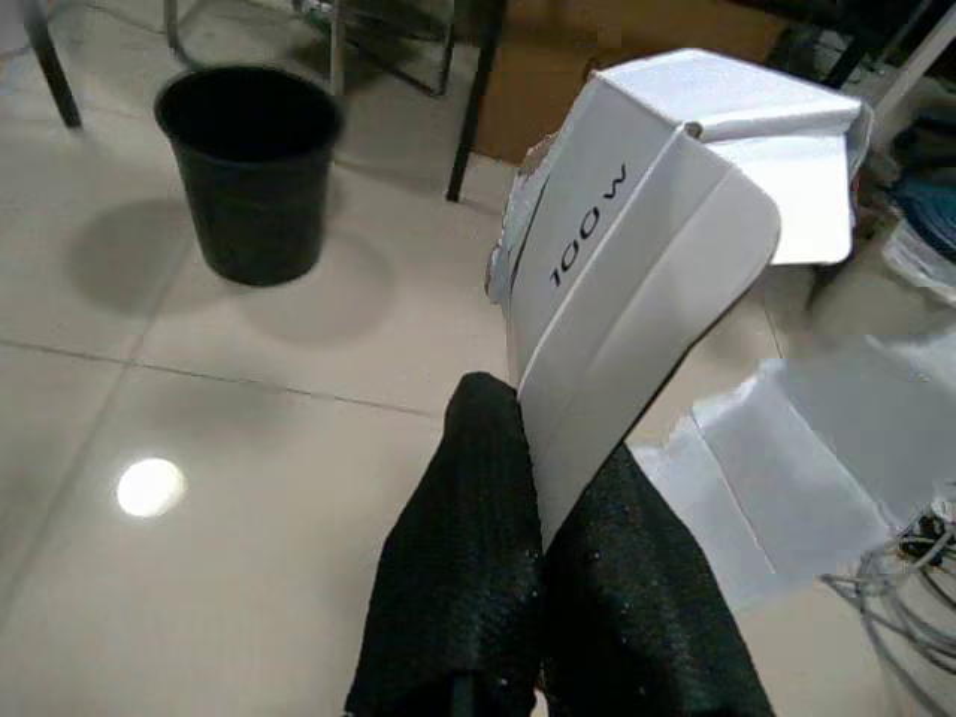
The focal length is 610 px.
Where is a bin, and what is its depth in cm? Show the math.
Position in the image: (256, 166)
Edge pixels: (185, 195), (333, 144)
Size in pixels = √((333 - 185)² + (195 - 144)²) = 157 px
Real size ≈ 22.6 cm
Depth = focal length · real size / size in pixels = 610 · 22.6 / 157 = 87.8 cm
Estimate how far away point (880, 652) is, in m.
0.849
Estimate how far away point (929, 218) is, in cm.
95.4
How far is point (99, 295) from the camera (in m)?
0.913
